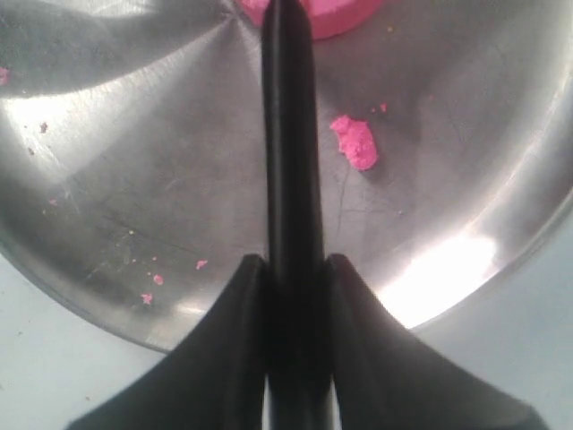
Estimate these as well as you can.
Input: How far does the camera sit from the spot at x=103, y=391? Answer in centimetres. Number only.
Output: 20.4
Input: How far does the camera sit from the spot at x=560, y=100? Answer in centimetres. Number only.
Output: 15.7
Input: How far does the camera sit from the spot at x=434, y=74? Answer in centimetres. Number only.
Output: 16.4
